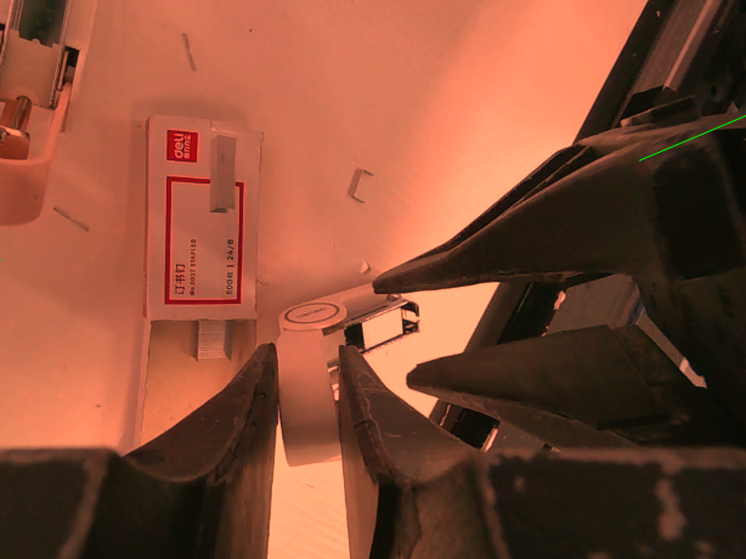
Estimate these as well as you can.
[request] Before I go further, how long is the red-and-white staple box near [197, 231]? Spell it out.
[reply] three inches
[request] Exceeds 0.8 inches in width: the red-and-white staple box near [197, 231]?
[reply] yes
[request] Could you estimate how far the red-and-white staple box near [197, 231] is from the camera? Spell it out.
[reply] seven inches
